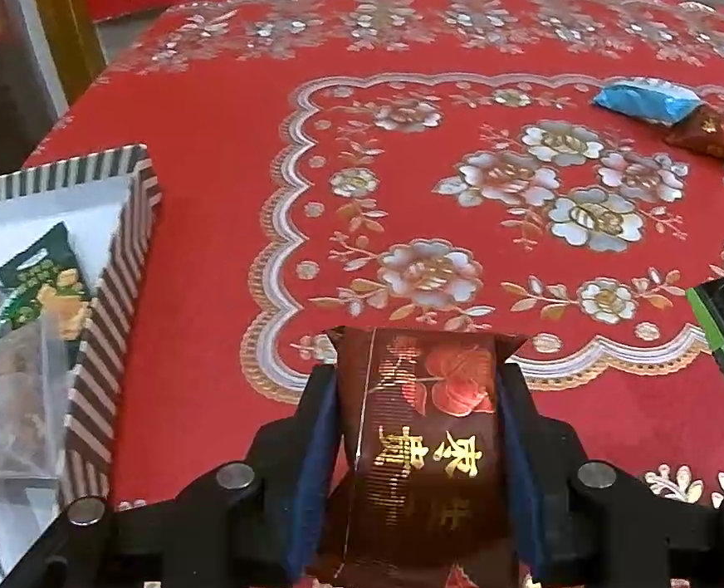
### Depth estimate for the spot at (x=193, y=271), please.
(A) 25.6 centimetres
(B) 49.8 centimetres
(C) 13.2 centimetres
(A) 25.6 centimetres

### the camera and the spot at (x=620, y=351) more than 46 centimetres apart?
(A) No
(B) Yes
(A) No

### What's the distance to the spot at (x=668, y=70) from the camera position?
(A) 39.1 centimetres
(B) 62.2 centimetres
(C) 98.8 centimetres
(A) 39.1 centimetres

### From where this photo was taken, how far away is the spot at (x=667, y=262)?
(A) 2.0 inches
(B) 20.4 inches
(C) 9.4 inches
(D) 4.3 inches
(C) 9.4 inches

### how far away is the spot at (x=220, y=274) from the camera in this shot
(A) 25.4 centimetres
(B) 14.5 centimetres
(A) 25.4 centimetres

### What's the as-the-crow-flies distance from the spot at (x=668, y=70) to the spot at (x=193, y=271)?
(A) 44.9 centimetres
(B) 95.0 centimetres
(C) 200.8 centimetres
(A) 44.9 centimetres

